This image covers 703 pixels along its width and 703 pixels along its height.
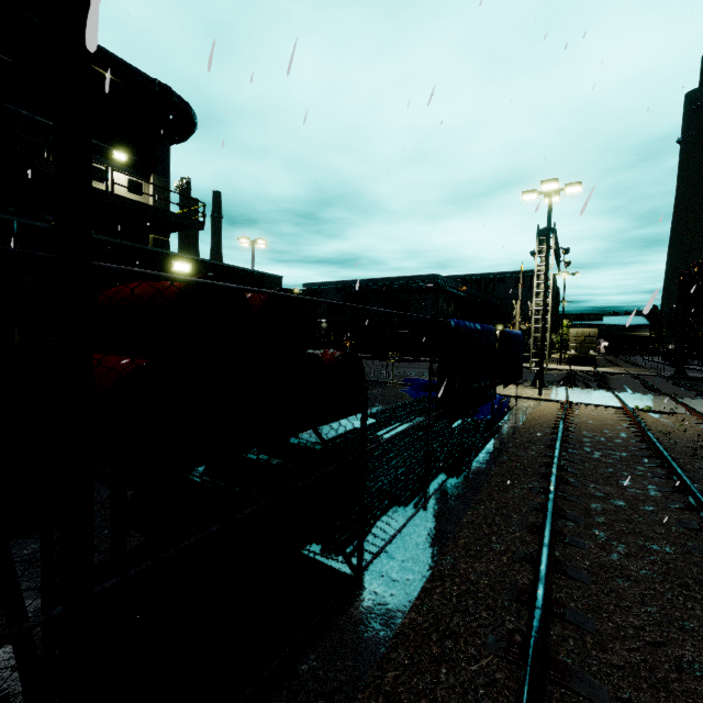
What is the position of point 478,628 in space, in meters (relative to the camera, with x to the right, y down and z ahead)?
(1.19, 2.60, 3.29)

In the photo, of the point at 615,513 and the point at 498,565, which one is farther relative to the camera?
the point at 615,513

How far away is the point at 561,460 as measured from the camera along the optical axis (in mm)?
7883

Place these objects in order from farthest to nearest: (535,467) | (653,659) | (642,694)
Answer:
1. (535,467)
2. (653,659)
3. (642,694)

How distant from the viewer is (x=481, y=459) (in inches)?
327

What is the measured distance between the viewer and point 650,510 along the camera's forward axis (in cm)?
570

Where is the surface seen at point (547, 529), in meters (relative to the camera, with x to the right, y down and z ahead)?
(2.56, 2.33, 4.59)

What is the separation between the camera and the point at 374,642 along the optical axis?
3291mm

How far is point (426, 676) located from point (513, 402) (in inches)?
537

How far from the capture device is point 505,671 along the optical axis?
285cm

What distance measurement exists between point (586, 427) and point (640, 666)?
9.43 m

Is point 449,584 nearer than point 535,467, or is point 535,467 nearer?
point 449,584

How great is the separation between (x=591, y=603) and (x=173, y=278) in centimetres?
489

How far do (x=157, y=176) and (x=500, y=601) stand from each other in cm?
2126

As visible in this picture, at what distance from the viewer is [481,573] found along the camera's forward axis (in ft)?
13.4

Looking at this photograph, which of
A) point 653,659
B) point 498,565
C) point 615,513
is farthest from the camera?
point 615,513

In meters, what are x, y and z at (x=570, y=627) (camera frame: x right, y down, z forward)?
(2.07, 2.60, 3.31)

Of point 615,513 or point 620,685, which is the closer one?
point 620,685

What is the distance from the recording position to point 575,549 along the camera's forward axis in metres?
4.55

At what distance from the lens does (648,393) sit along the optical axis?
19891 mm

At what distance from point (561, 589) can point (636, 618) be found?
0.63 metres

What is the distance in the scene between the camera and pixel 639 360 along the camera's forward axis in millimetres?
59031

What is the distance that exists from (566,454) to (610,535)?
3733 mm
